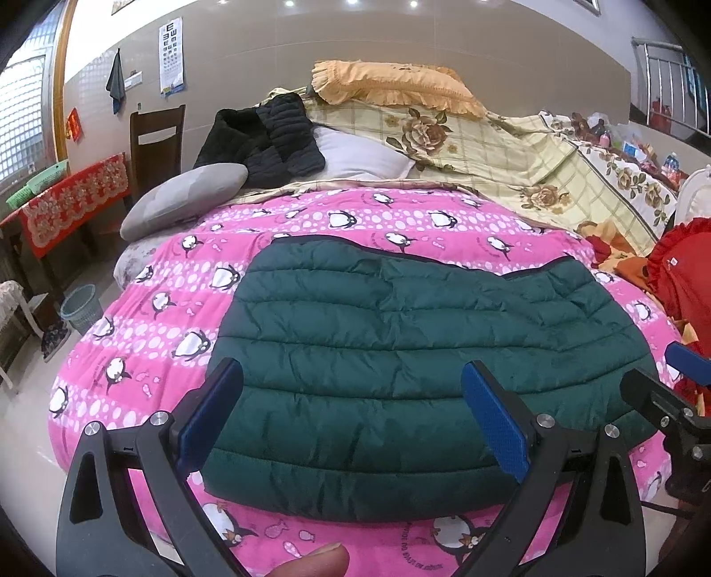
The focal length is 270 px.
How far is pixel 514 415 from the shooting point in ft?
0.23

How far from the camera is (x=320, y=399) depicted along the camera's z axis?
15.8 cm

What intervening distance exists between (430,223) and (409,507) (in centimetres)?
45.6

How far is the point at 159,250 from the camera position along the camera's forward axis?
1.440 feet

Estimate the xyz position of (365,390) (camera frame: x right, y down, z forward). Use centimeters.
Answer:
(0.8, 6.1, 15.9)

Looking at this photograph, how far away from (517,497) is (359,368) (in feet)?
0.44

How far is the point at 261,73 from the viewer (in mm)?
1003

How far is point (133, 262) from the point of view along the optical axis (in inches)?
21.54

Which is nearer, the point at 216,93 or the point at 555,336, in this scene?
the point at 555,336

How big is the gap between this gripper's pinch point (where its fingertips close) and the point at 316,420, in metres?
0.05

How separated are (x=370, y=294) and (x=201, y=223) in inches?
24.03

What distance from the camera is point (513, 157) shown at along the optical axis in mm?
932

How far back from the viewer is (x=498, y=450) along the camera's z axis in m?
0.07

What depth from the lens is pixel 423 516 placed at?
124mm

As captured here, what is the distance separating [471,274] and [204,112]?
5.170ft

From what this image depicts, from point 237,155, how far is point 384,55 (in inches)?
33.73

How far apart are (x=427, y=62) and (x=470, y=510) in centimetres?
152.3

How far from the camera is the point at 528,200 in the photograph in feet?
2.96

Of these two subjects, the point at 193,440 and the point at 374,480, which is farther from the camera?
the point at 374,480

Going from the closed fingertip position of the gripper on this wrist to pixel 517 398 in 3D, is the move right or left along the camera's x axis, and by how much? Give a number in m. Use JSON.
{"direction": "right", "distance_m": 0.058}

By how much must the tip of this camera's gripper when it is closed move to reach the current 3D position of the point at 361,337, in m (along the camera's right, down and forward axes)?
(0.007, -0.001, 0.062)

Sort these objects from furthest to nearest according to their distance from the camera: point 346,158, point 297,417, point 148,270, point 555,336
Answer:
point 346,158
point 148,270
point 555,336
point 297,417

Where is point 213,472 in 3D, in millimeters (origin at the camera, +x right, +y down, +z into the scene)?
(-93, 122, 136)

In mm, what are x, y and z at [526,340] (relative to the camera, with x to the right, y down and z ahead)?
(139, 40, 184)

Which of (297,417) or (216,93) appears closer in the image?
(297,417)

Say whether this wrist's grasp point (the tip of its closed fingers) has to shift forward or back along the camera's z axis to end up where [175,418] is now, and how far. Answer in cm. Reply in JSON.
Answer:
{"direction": "back", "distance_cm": 6.6}

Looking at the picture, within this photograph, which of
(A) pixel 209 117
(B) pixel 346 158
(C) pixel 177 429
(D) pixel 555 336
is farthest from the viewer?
(A) pixel 209 117
